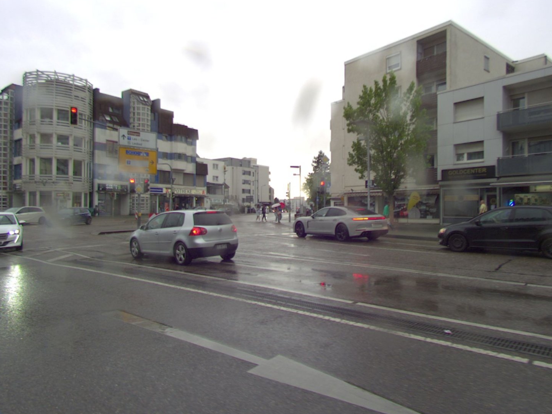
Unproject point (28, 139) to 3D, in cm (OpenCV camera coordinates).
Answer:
(-3089, -816, 4697)

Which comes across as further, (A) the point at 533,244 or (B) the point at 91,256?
(B) the point at 91,256

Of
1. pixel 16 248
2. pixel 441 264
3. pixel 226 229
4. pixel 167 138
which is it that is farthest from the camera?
pixel 167 138

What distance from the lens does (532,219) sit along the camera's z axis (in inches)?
407

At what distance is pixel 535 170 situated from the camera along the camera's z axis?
22.0 m

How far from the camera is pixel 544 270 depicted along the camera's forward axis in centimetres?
770

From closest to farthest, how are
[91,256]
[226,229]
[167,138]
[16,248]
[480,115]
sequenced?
[226,229] → [91,256] → [16,248] → [480,115] → [167,138]

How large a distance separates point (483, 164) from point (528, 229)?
15.5 metres

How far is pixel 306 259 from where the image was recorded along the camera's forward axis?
1000cm

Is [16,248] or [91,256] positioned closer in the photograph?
[91,256]

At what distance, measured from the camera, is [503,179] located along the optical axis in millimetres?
21718

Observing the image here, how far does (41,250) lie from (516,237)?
49.8ft

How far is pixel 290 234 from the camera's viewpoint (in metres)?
17.3

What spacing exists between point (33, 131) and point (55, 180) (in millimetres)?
6585

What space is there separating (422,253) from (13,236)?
14806mm

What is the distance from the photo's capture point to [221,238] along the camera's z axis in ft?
33.2

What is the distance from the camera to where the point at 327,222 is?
1636cm

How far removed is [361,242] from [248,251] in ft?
13.6

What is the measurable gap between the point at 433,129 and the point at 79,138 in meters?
42.9

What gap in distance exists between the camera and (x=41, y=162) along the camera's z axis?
164ft

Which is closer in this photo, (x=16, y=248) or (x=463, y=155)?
(x=16, y=248)

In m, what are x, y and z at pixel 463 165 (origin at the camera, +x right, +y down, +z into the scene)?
(12.38, -2.68, 25.25)

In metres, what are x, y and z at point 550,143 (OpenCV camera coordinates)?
(16.40, -3.71, 22.83)
